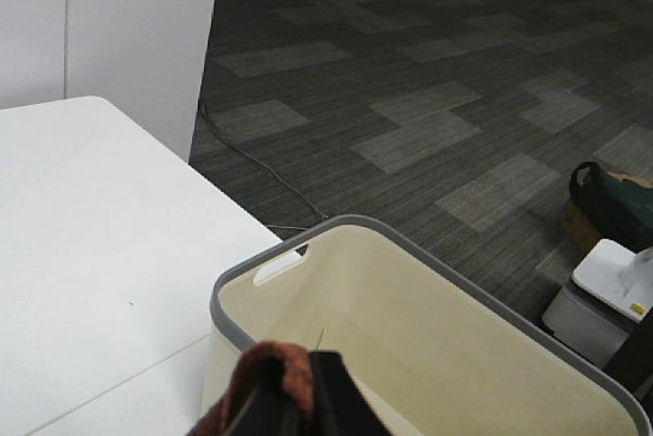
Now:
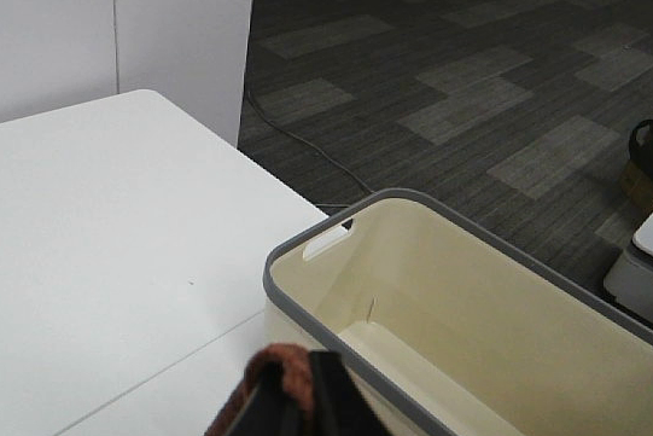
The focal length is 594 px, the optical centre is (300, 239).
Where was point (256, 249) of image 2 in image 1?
[202, 271]
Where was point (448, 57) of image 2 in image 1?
[402, 88]
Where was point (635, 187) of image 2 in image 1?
[574, 226]
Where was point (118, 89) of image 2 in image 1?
[66, 94]
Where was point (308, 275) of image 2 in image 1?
[258, 302]
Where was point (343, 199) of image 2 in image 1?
[294, 222]
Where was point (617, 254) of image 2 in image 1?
[556, 290]
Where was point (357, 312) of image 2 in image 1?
[306, 341]
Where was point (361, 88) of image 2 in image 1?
[316, 113]
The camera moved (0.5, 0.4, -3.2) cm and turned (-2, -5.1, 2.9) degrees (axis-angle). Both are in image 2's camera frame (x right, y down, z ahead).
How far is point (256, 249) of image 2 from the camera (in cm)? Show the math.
Same point in image 1: (202, 271)
Lens distortion: small
With the camera's turn undone = (202, 271) rotated by (2, 5.1, -2.9) degrees = (257, 254)
Disparity in y = 254 - 249 = 5 px, too small to triangulate
Estimated depth ≈ 89.7 cm
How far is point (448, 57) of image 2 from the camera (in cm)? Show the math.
Same point in image 1: (402, 88)
Lens distortion: small
With the camera's turn undone = (402, 88) rotated by (2, 5.1, -2.9) degrees = (450, 56)
Disparity in x = 450 - 448 = 2 px, too small to triangulate
Estimated depth ≈ 357.0 cm
